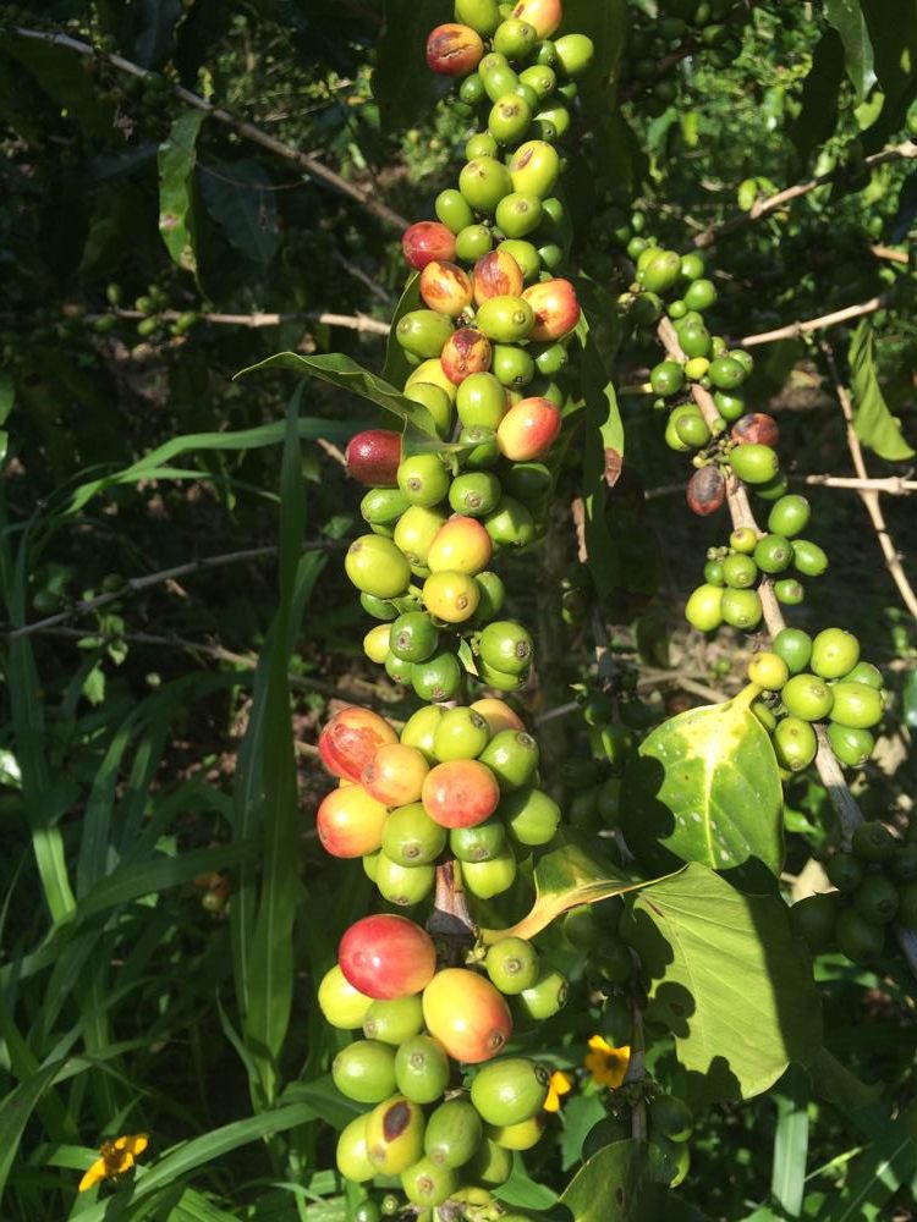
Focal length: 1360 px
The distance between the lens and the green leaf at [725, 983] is 9.6 inches.
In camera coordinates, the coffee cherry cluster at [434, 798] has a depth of 8.6 inches.
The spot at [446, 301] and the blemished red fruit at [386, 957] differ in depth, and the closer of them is the blemished red fruit at [386, 957].
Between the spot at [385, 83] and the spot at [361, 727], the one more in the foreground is the spot at [361, 727].
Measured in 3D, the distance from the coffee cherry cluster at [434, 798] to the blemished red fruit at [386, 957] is 1.0 inches.
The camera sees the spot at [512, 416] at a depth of 9.8 inches.
